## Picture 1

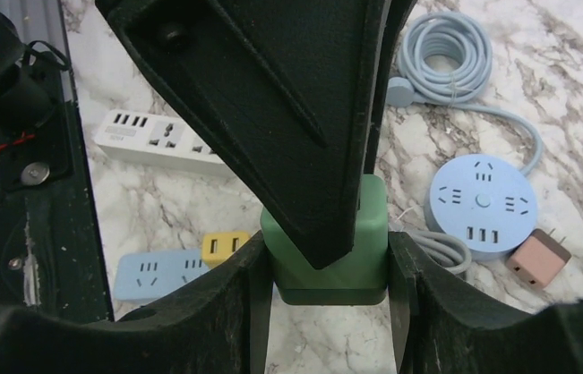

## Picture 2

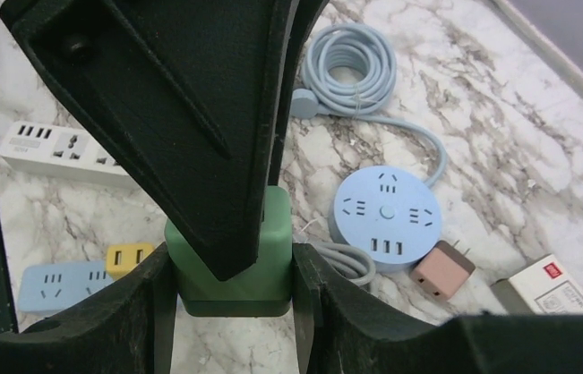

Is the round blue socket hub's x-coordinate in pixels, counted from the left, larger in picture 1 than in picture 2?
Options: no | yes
yes
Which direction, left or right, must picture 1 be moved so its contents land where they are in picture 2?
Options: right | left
left
